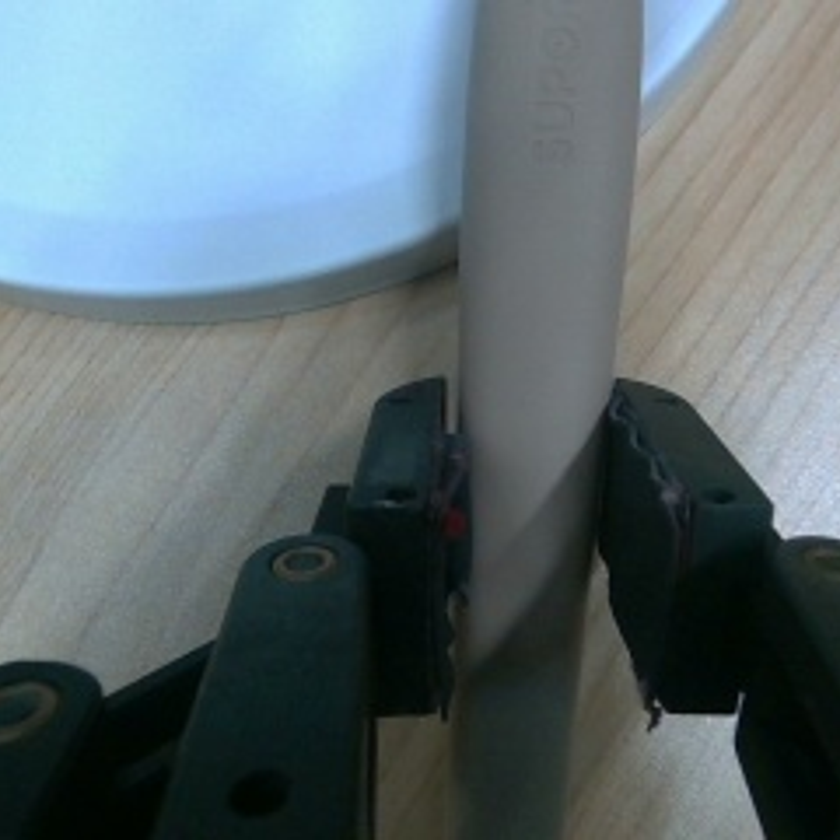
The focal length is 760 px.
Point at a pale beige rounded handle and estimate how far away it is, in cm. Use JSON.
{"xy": [554, 64], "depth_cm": 7.6}
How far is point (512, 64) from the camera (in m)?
0.077
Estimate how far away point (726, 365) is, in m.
0.121
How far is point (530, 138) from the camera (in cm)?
7.7
